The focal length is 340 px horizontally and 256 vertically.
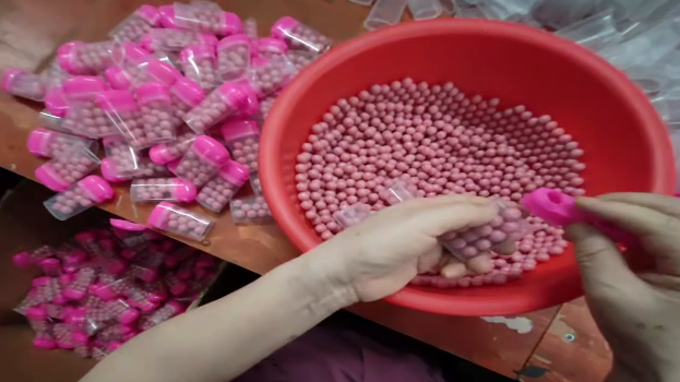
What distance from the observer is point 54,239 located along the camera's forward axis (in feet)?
2.114

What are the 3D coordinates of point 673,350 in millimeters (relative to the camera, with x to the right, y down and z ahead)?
(182, 113, 175)

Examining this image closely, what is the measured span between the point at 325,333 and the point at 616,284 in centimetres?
28.3

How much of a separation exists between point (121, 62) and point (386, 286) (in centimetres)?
40.9

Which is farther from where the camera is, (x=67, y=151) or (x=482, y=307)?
(x=67, y=151)

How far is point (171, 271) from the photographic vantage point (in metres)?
0.679

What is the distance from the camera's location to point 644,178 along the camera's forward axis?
31.4 centimetres

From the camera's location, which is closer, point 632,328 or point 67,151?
point 632,328

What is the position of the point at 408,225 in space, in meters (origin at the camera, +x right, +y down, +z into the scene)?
(0.039, 0.026, 0.200)

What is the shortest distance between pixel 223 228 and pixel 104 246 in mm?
480

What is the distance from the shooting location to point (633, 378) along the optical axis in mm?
193

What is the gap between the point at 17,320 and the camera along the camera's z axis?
0.593 metres

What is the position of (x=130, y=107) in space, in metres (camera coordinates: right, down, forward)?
(-0.211, -0.108, 0.374)

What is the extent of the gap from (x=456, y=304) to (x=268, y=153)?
21.5 cm

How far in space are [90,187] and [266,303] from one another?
0.299 meters

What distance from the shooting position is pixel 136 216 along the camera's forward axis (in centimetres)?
37.9

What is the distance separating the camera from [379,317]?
35.0 cm

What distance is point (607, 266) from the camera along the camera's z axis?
0.200 m

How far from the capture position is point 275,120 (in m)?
0.309

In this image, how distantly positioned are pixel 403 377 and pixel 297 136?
0.332m

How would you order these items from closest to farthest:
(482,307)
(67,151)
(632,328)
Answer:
(632,328)
(482,307)
(67,151)

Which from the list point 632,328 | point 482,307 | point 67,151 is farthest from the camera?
point 67,151
